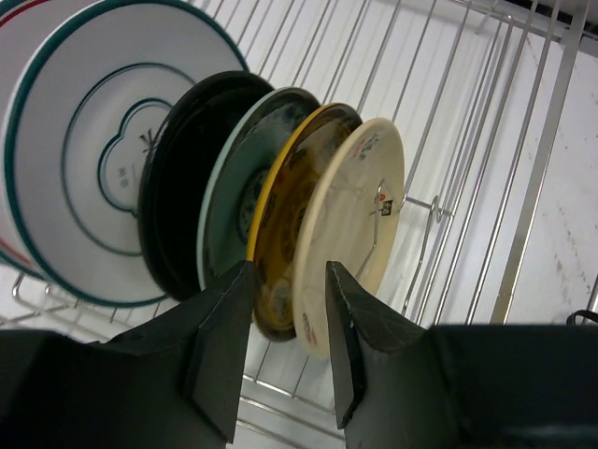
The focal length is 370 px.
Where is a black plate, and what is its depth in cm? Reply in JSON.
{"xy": [193, 133], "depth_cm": 18.3}
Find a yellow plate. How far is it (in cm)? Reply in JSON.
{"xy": [295, 172], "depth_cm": 19.2}
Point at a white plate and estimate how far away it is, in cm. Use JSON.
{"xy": [105, 79], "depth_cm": 17.7}
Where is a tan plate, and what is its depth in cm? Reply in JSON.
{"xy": [339, 220], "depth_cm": 19.4}
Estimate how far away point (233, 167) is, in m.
0.18
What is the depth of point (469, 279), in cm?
29.7
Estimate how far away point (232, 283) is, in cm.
11.5
